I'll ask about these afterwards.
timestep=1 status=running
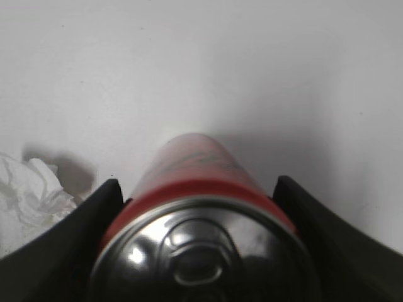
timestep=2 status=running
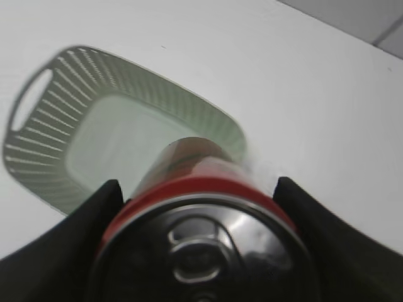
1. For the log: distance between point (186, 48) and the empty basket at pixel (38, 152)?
It's about 20.8cm.
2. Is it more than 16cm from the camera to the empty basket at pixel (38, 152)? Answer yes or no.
Yes
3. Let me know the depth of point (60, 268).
Looks like 6.6cm.
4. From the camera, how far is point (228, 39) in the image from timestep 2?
Approximately 38.9cm.
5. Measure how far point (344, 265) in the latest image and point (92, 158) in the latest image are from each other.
Looks like 33.6cm.
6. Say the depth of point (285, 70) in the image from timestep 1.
Looks like 20.1cm.
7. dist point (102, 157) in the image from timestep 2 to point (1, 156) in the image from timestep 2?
approx 10.2cm
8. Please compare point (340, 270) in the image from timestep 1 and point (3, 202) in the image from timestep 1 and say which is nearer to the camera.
Point (340, 270) in the image from timestep 1 is in front.
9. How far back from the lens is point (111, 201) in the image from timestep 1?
10.2cm.
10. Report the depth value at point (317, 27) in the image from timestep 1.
Close to 19.8cm.
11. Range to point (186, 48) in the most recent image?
Close to 38.8cm.
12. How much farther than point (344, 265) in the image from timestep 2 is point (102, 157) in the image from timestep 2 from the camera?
About 29.6cm further away.
